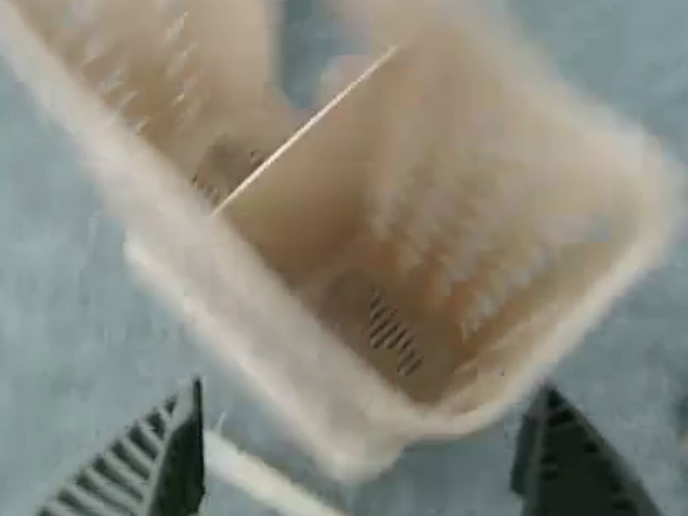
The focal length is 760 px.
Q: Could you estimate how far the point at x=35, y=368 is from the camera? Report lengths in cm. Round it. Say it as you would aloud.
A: twenty-seven centimetres
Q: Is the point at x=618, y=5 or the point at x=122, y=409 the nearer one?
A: the point at x=122, y=409
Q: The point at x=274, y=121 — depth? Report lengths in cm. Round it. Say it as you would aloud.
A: thirty centimetres
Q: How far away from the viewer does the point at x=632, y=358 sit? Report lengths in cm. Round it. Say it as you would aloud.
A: thirty centimetres
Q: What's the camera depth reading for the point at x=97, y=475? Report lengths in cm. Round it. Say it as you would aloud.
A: ten centimetres
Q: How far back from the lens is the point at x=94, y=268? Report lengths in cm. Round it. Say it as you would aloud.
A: twenty-nine centimetres
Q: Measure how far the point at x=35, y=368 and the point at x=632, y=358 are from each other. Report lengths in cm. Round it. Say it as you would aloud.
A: twenty-two centimetres
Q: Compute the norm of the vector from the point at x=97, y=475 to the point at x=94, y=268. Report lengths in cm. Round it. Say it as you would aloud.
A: twenty centimetres
